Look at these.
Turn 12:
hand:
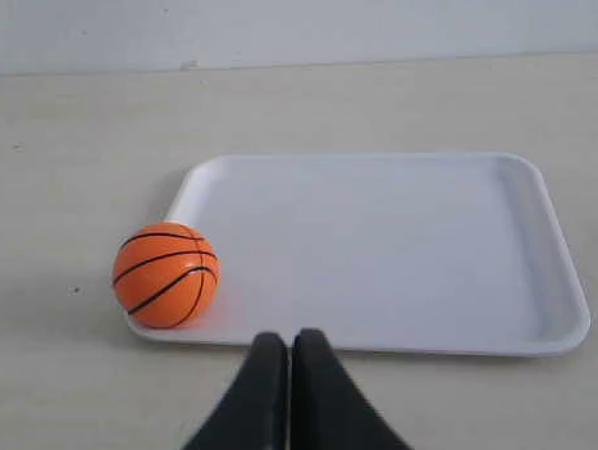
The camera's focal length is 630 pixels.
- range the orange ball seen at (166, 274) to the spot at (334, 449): 0.271m
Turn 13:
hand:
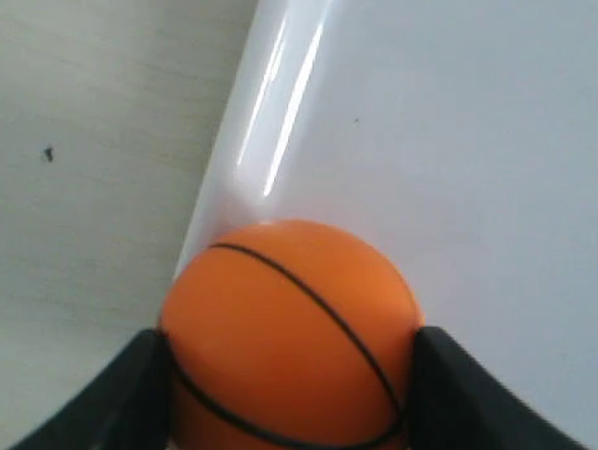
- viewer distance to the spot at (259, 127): 0.148m
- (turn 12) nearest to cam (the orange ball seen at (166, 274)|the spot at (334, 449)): The spot at (334, 449)
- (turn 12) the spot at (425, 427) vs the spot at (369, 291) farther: The spot at (369, 291)
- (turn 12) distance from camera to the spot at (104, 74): 0.691m
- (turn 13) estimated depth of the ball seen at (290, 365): 0.107m
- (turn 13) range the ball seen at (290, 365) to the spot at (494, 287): 0.075m
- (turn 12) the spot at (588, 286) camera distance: 0.367m
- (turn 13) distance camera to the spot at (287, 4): 0.141m
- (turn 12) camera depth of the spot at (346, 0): 0.612m
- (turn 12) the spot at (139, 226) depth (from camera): 0.458m
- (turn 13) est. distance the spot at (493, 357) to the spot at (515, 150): 0.054m
